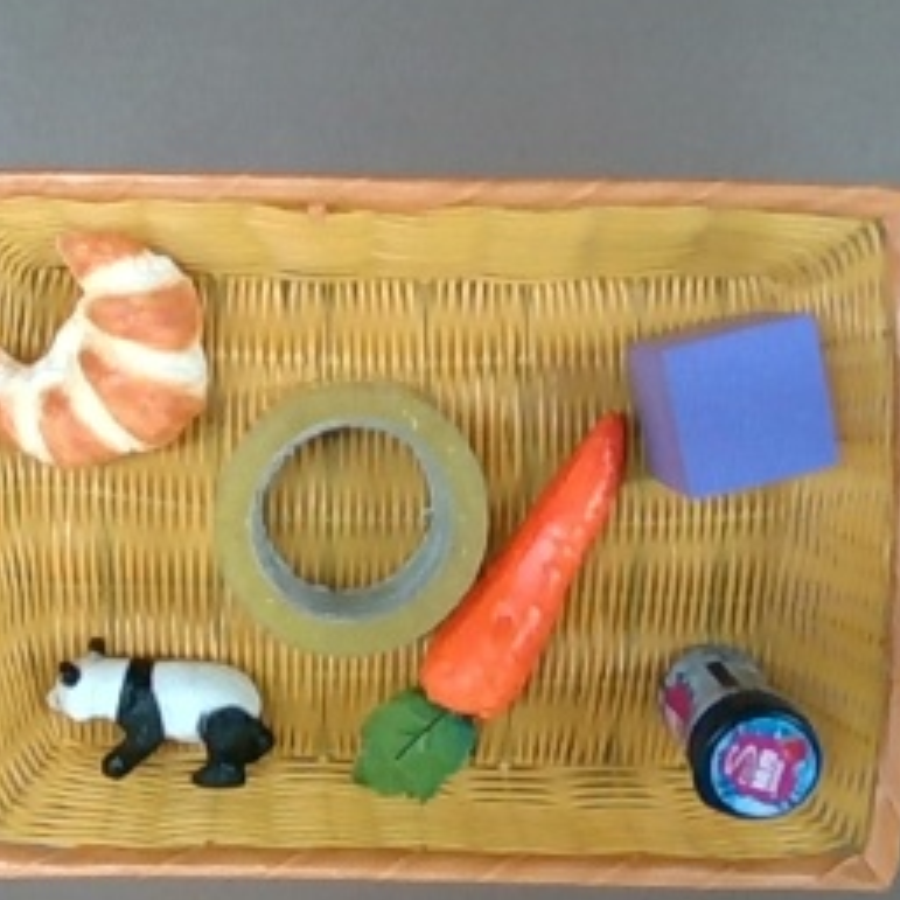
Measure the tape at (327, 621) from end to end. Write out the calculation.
Actual size ≈ 10.9 cm
Endpoints: (215, 518), (485, 518)
Size in pixels = 485 - 215 = 270 px
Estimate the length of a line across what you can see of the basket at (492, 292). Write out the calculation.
Actual size ≈ 28.1 cm
Endpoints: (402, 877), (412, 184)
Size in pixels = sqrt((412 - 402)^2 + (877 - 184)^2) = 693 px
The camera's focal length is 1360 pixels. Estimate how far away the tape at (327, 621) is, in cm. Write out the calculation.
Distance = focal length * actual size / size in pixels = 1360 * 10.9 / 270 = 54.9 cm
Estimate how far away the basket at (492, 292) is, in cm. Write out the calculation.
Distance = focal length * actual size / size in pixels = 1360 * 28.1 / 693 = 55.1 cm
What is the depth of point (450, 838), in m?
0.574
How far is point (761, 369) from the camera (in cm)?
52.2
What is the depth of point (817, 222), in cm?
53.0
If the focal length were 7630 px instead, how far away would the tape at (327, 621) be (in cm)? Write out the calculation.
Distance = focal length * actual size / size in pixels = 7630 * 10.9 / 270 = 308.0 cm
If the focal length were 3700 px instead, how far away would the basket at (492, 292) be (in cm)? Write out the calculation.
Distance = focal length * actual size / size in pixels = 3700 * 28.1 / 693 = 150.0 cm
